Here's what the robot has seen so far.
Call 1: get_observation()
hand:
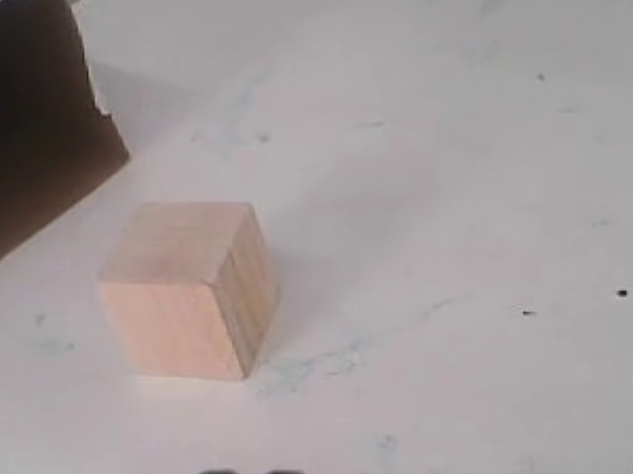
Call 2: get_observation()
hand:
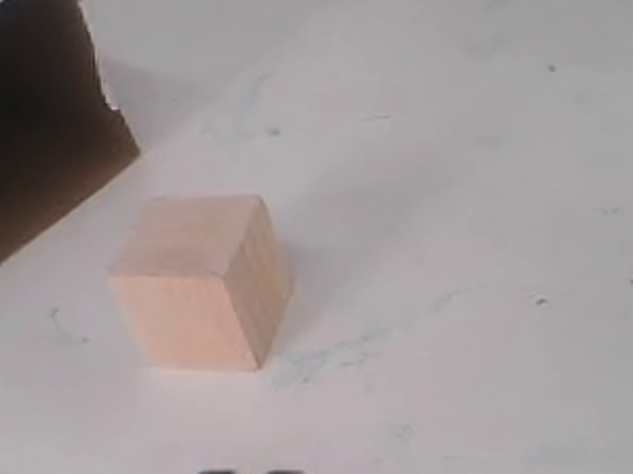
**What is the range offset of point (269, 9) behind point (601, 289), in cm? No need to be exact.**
33

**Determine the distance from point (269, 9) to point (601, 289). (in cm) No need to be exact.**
42

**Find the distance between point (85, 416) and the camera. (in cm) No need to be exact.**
48

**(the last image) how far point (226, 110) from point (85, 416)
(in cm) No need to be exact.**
27

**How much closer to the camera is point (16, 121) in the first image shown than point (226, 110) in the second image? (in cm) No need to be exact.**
10

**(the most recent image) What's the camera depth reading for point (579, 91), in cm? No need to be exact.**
61

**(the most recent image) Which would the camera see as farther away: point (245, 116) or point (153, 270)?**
point (245, 116)

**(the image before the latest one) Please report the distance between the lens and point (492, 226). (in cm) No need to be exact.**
53

